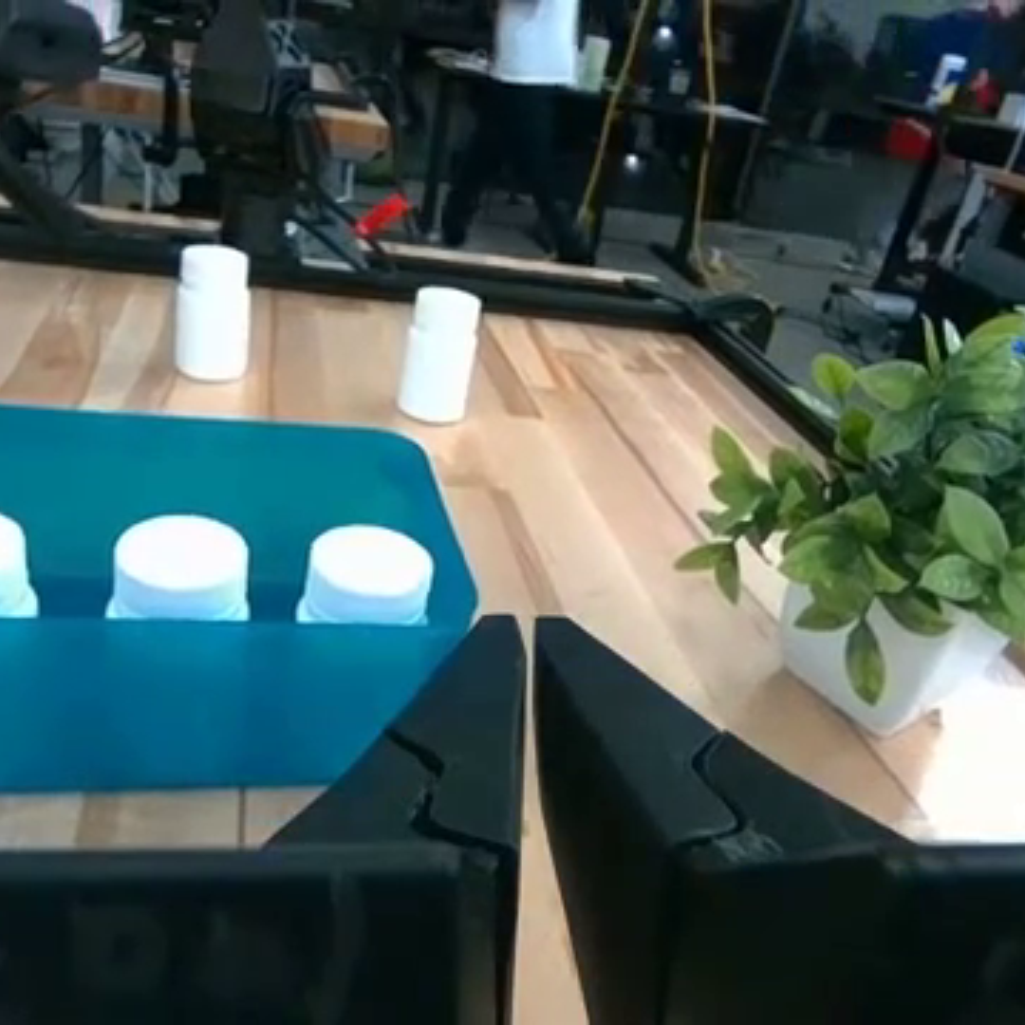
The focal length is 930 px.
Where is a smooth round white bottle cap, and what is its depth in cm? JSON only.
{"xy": [183, 553], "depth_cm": 25.4}
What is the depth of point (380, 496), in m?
0.362
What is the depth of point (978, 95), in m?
3.505
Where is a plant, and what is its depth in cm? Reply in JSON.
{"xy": [992, 502], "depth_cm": 29.2}
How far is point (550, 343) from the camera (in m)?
0.697
